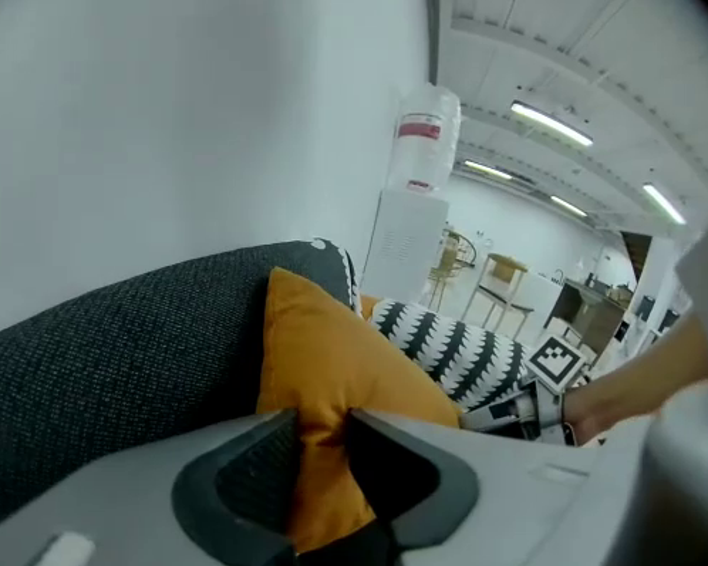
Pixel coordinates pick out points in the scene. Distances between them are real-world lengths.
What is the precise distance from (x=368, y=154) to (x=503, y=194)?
656.3cm

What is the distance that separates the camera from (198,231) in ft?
0.48

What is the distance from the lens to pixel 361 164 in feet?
1.71

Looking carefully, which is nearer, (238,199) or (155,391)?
(155,391)

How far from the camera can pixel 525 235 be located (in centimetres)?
485.1

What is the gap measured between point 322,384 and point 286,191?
0.23 metres

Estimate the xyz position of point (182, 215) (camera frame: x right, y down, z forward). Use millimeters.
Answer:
(-126, -55, 130)

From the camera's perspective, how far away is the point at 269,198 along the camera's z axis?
22.7 centimetres

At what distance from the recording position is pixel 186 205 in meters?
0.13

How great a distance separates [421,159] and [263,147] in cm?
80.1

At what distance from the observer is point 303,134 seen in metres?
0.26

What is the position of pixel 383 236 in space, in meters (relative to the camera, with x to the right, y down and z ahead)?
(0.119, -0.189, 0.875)

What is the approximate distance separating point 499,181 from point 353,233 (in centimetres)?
679.4

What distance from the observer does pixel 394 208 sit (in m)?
0.82

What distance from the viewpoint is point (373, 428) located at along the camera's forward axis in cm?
8.3

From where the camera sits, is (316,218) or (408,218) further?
(408,218)

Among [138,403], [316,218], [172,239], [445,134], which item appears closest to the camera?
[138,403]

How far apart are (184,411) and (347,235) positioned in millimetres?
510

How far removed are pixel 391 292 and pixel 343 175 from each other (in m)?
0.63

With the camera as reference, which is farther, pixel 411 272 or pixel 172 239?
pixel 411 272

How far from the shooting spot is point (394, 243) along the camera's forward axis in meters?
0.88

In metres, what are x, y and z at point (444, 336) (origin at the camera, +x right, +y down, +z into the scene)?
(0.185, 0.105, 0.416)

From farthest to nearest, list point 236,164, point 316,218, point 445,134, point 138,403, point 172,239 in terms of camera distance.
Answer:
point 445,134, point 316,218, point 236,164, point 172,239, point 138,403
